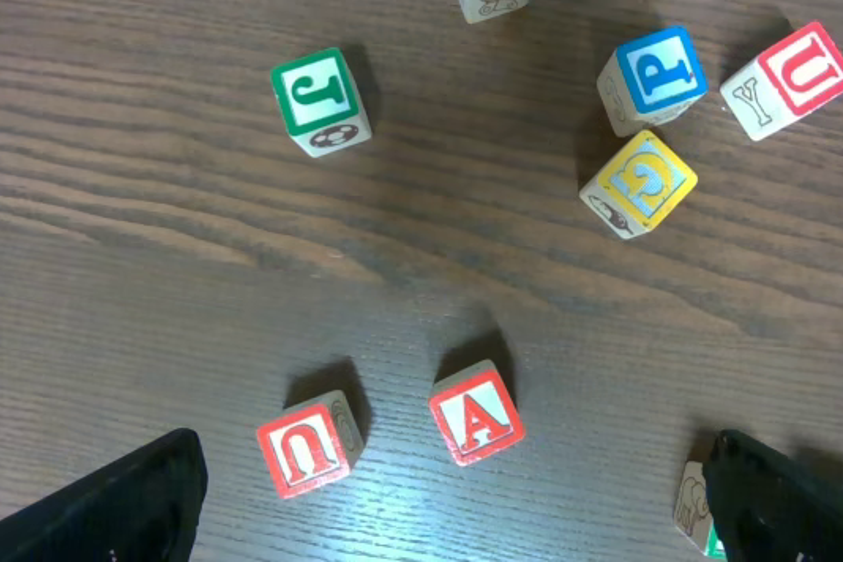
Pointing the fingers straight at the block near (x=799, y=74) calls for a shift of 138mm to the right and 56mm up.
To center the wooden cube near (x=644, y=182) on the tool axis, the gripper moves 76mm to the right and 18mm up.
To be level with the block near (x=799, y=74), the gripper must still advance 145mm.
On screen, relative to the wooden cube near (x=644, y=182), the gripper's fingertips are lower.
